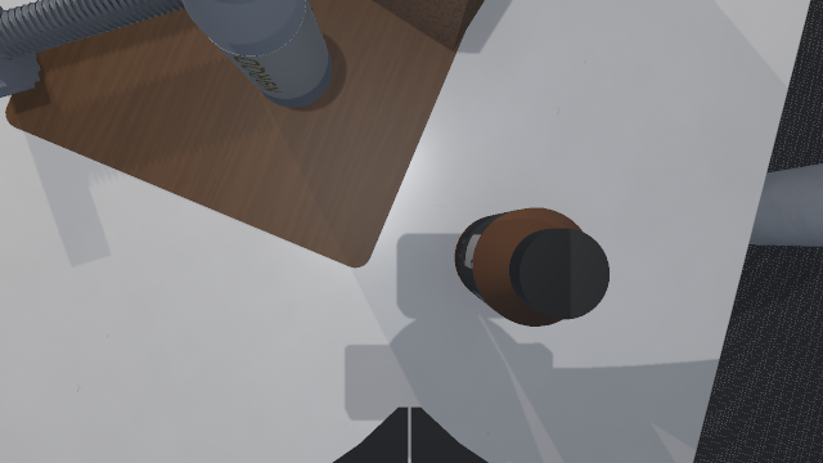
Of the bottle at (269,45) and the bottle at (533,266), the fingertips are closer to the bottle at (533,266).
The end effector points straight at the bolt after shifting 0.164 m to the left and 0.151 m up.
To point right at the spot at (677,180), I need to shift 0.150 m to the right and 0.083 m up.
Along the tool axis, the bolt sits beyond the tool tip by 0.089 m.
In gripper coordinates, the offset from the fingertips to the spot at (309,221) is 0.054 m to the left, 0.060 m up and 0.117 m forward.
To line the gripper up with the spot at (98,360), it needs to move 0.167 m to the left.
